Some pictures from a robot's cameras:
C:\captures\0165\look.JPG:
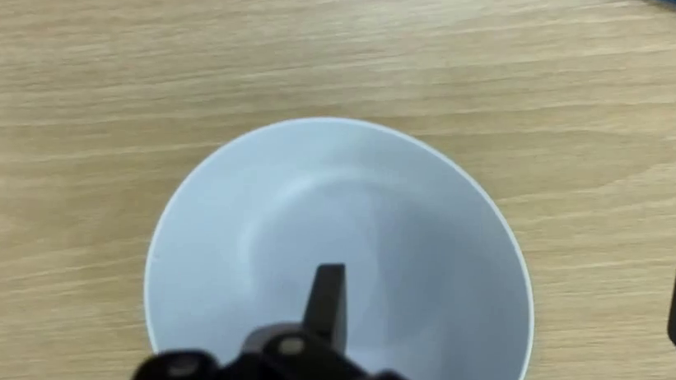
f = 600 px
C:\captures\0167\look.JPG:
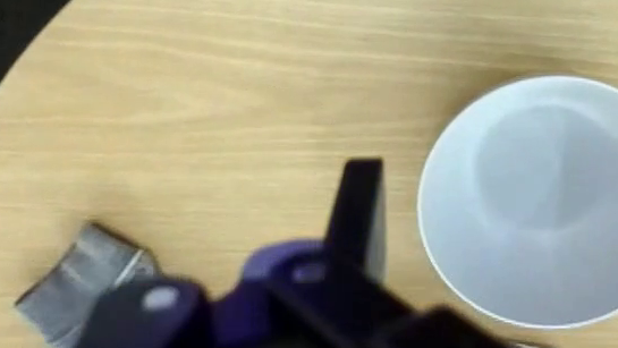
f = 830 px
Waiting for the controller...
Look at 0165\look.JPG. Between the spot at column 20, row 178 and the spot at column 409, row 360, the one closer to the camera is the spot at column 409, row 360.
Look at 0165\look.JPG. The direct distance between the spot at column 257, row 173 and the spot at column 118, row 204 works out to 11 cm.
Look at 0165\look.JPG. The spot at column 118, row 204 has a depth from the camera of 34 cm.
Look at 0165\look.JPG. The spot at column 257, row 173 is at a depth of 28 cm.
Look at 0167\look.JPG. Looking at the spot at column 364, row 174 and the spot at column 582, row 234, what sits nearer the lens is the spot at column 364, row 174.
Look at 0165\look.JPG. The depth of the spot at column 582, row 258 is 30 cm.
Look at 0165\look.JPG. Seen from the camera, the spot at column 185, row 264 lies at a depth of 27 cm.
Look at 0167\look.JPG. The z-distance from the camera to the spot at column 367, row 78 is 56 cm.
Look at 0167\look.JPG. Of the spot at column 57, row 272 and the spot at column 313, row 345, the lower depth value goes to the spot at column 313, row 345.
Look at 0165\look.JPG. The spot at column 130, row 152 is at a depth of 34 cm.
